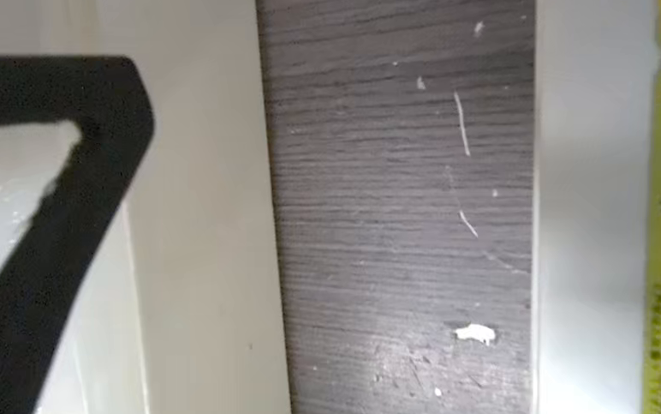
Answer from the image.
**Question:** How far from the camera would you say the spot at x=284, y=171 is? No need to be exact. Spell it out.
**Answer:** nineteen centimetres

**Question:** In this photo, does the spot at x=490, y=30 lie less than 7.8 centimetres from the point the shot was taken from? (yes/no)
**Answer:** no

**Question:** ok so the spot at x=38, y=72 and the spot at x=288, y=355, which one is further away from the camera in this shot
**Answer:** the spot at x=288, y=355

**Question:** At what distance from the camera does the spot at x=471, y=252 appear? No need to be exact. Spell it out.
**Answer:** seventeen centimetres

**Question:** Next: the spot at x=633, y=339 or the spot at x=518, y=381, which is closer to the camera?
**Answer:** the spot at x=633, y=339

